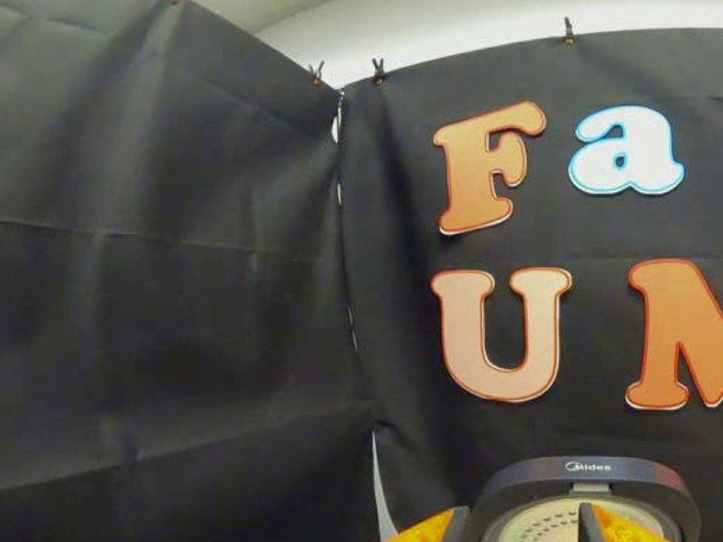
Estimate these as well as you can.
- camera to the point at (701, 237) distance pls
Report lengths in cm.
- Roughly 64.1 cm from the viewpoint.
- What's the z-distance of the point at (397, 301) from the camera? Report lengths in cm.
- It's roughly 110.5 cm from the lens.
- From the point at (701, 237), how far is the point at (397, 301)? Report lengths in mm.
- It comes to 719 mm.
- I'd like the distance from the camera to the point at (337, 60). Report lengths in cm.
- 136.9 cm or so.
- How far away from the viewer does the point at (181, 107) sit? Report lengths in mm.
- Estimated at 843 mm.
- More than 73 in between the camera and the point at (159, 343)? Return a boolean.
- false
